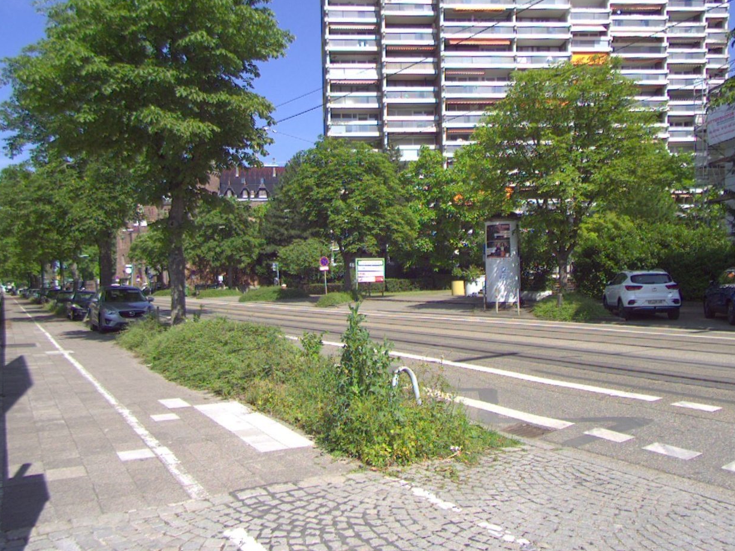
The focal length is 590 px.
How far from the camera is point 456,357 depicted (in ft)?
36.0

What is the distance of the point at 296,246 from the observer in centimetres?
5625

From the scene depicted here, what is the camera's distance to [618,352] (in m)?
11.0

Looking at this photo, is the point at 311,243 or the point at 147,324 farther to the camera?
the point at 311,243

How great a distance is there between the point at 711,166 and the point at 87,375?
122ft

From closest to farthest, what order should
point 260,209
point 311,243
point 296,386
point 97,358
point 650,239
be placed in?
1. point 296,386
2. point 97,358
3. point 650,239
4. point 311,243
5. point 260,209

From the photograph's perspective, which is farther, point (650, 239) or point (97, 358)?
point (650, 239)

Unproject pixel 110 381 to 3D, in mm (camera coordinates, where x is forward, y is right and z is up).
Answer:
(8789, -3891, -1538)

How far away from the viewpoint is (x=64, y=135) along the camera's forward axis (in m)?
14.9

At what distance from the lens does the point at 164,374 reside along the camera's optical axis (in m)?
9.34

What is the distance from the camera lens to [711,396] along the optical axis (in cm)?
740

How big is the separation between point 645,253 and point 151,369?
2310 cm

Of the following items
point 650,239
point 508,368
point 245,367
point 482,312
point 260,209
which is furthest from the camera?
point 260,209

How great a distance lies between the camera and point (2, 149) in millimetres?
23720

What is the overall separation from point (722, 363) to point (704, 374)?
1.24m

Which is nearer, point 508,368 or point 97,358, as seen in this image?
point 508,368

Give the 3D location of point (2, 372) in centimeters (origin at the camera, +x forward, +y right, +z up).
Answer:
(964, -609, -156)

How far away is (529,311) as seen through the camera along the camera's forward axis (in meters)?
22.7

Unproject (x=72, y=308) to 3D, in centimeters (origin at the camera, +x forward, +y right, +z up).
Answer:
(2769, -1408, -152)

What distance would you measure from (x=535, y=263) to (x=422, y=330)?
18.0 meters

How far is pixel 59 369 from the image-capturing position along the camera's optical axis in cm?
1013

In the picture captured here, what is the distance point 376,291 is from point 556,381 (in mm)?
35414

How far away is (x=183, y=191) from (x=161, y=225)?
1.07 metres
